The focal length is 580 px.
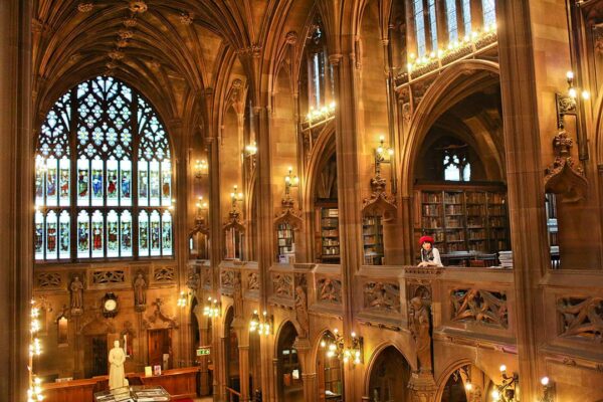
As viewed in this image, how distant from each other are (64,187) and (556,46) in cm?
2256

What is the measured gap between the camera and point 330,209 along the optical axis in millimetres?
19547

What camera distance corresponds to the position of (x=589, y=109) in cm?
989

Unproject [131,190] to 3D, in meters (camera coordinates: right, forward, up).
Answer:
(-8.06, 27.38, 0.50)

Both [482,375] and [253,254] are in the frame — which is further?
[253,254]

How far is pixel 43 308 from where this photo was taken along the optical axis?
2444cm

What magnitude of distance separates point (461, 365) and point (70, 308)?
19627 millimetres

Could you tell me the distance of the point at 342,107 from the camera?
13.7 m

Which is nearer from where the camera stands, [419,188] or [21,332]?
[21,332]

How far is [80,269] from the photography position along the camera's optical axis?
2528cm

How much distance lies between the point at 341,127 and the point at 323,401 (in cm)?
761

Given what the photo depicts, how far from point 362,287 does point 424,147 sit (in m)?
10.7

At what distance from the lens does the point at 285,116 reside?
18.8 meters

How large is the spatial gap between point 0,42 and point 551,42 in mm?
8198

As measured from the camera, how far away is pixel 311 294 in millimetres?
14875

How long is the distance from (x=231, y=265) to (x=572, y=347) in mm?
14330

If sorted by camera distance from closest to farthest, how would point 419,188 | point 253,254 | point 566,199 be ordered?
point 566,199
point 419,188
point 253,254

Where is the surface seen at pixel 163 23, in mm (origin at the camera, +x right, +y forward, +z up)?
(-5171, 21656, 6638)

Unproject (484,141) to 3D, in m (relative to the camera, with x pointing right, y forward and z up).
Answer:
(6.47, 20.42, 2.11)

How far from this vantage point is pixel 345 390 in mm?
12812

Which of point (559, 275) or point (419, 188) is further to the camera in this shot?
point (419, 188)

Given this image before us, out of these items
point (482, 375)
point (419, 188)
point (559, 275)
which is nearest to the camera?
point (559, 275)

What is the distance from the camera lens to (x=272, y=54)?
1800 centimetres
